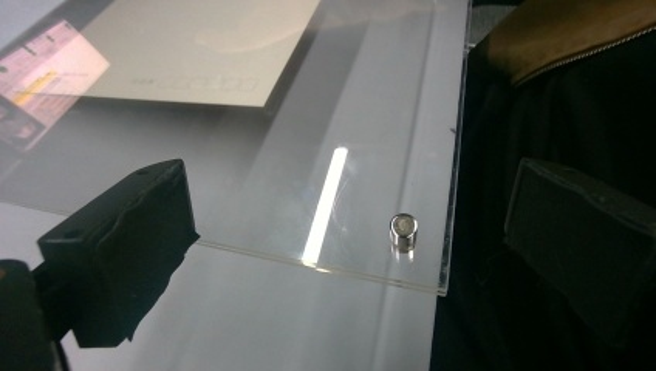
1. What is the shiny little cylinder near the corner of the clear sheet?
A small metal standoff or similar fitting
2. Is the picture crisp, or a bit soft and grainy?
It looks a bit soft and grainy, with dim lighting.
3. Find the difference in distance from the camera, the spot at (45, 152) versus the short metal standoff at pixel (403, 232). (in cm) A rough figure will do. Spell it out.
four centimetres
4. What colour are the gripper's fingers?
Black
5. Compare the spot at (413, 56) with the spot at (90, 169): which one is closer to the camera?
the spot at (90, 169)
